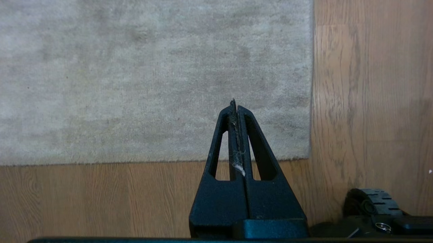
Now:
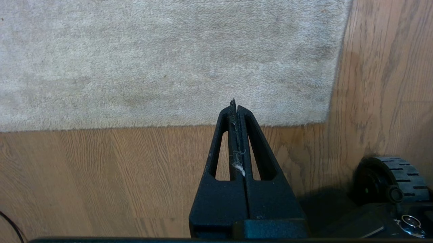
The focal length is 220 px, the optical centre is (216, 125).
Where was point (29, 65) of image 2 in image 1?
[76, 109]
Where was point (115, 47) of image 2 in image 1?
[144, 97]
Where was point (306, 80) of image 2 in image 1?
[288, 122]
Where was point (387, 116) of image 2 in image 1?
[359, 153]
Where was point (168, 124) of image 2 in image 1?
[178, 159]
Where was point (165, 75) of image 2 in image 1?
[179, 118]
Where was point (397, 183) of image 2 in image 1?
[374, 205]
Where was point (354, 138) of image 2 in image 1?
[335, 173]
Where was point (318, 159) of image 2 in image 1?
[308, 193]
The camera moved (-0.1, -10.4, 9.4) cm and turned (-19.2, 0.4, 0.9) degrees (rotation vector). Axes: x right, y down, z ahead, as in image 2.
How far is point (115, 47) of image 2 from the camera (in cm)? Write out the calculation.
Same point in image 1: (144, 97)
Lens distortion: small
With the camera's turn undone = (144, 97) rotated by (19.2, -0.4, -0.9) degrees = (133, 17)
Shift in y = 17 - 47 = -30 px
Pixels from centre = 17 - 125 = -108 px
Depth = (focal length · move down - pixels from centre · move ahead) / shift = (220 · (-10.4) - (-108) · 9.4) / (-30) = (-2288 - (-1015.2)) / (-30) = -1272.8 / (-30) = 42.4 cm
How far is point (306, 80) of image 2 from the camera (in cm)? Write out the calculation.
Same point in image 1: (288, 122)
Lens distortion: small
With the camera's turn undone = (288, 122) rotated by (19.2, -0.4, -0.9) degrees = (290, 44)
Shift in y = 44 - 80 = -36 px
Pixels from centre = 44 - 125 = -81 px
Depth = (focal length · move down - pixels from centre · move ahead) / shift = (220 · (-10.4) - (-81) · 9.4) / (-36) = (-2288 - (-761.4)) / (-36) = -1526.6 / (-36) = 42.4 cm
